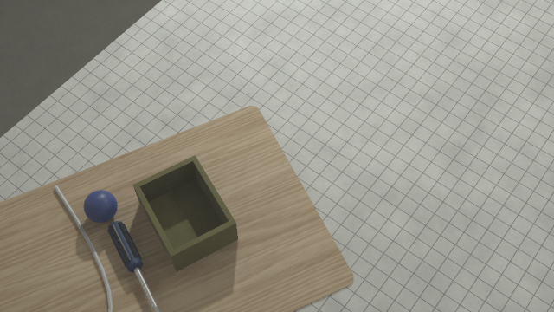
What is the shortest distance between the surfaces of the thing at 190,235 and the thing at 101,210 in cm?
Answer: About 3 cm
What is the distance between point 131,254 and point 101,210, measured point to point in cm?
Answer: About 7 cm
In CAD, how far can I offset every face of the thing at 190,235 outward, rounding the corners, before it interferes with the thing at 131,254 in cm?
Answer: About 3 cm
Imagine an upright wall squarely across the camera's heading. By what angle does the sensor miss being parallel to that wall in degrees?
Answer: About 58 deg
